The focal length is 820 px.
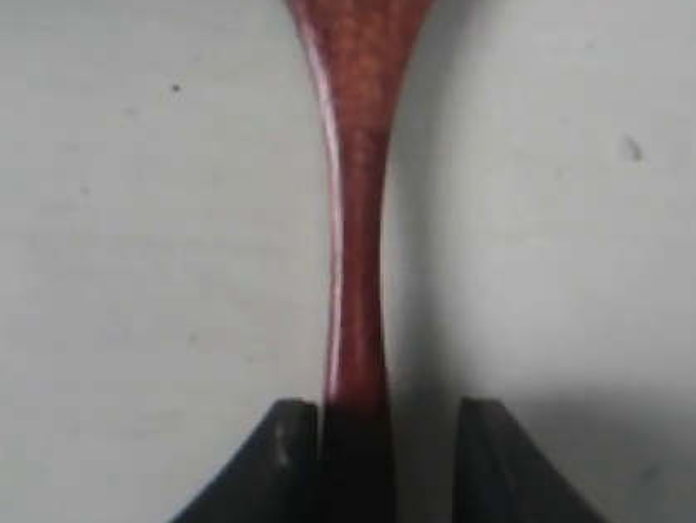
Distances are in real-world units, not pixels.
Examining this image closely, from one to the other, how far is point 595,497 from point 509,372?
0.085 feet

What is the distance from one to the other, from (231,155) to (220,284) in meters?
0.021

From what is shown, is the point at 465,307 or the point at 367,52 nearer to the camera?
the point at 367,52

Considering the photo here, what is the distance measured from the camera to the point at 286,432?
103 mm

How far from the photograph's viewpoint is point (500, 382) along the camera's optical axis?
0.441ft

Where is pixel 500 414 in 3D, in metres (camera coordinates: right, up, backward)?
(0.021, -0.021, -0.111)

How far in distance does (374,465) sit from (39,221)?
6.4cm

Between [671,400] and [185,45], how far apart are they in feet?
0.322

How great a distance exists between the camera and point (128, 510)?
0.133 m

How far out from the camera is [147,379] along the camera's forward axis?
132mm

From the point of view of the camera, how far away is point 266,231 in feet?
0.430

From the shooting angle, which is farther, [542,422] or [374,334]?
[542,422]

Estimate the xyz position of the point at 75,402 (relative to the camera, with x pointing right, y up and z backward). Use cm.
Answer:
(-4.2, -2.2, -13.2)

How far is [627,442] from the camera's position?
5.36 inches

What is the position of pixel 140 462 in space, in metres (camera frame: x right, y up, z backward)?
(-0.033, -0.032, -0.133)

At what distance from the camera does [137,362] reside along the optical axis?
132mm

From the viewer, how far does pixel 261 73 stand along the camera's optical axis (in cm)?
12.9

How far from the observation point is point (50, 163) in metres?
0.129

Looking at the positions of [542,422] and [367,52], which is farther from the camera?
[542,422]

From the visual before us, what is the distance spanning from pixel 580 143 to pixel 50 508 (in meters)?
0.102
